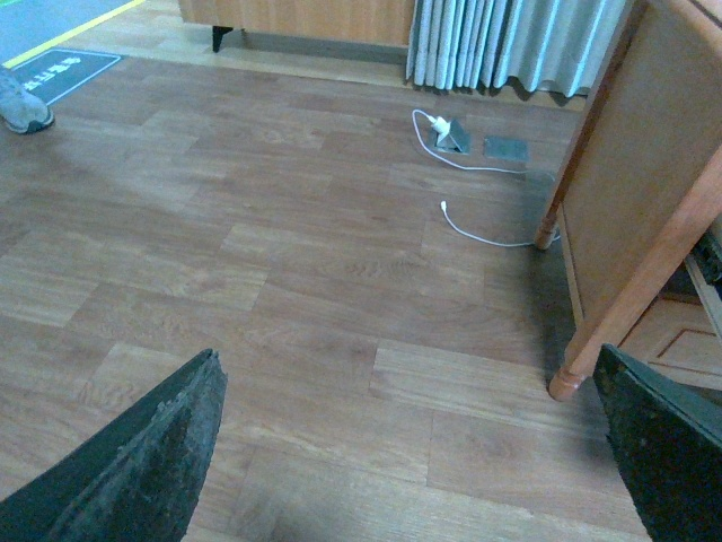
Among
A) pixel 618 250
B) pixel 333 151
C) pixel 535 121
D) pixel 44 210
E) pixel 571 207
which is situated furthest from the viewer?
pixel 535 121

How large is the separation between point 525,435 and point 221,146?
1049 mm

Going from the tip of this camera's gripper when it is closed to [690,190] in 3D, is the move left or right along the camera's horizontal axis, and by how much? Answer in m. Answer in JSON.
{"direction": "right", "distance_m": 0.301}

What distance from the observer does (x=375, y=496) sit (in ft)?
2.035

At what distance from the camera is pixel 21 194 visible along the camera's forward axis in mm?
1071

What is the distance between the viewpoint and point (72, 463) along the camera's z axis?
0.219 ft

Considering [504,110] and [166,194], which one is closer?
[166,194]

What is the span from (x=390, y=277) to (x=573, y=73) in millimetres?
1090

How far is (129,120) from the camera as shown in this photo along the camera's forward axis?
133.8cm

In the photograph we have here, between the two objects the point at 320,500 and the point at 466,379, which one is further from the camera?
the point at 466,379

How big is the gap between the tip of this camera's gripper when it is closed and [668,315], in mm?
560

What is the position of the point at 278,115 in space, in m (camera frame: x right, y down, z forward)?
(-0.257, -0.501, 1.393)

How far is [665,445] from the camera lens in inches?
3.05

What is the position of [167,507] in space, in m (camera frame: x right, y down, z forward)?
(-0.035, 0.041, 0.080)

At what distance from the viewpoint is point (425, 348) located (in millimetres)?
805

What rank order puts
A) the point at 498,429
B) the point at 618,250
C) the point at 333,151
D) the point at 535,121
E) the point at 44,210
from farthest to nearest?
the point at 535,121 > the point at 333,151 > the point at 44,210 > the point at 498,429 > the point at 618,250

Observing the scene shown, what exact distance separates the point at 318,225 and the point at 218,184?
301 mm

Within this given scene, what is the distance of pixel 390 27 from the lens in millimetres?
1555

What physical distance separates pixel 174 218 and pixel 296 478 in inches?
26.44

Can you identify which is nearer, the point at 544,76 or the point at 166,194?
the point at 166,194

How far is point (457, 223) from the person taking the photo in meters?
1.060

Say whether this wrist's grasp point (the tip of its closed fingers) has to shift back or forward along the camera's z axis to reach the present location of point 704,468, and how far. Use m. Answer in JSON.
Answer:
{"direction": "back", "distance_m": 0.032}

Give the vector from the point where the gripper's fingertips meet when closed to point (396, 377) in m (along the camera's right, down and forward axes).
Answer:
(0.049, 0.150, 0.656)

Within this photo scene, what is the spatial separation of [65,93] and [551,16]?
155.2 cm

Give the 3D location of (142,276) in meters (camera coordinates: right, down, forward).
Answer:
(-0.442, -0.002, 0.908)

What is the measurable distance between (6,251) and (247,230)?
504mm

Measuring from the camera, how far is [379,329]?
834 millimetres
